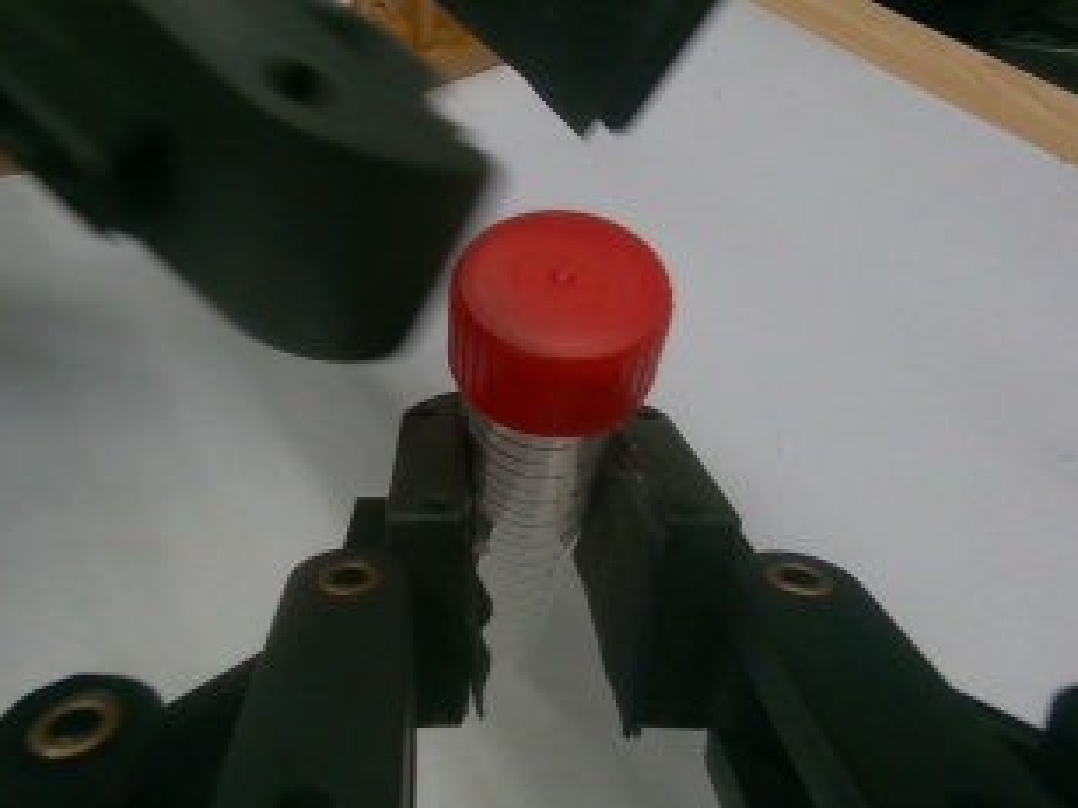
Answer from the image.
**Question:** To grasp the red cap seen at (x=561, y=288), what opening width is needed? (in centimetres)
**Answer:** The red cap seen at (x=561, y=288): about 1.8 centimetres.

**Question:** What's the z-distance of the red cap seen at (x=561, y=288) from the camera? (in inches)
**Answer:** Estimated at 2.5 inches.

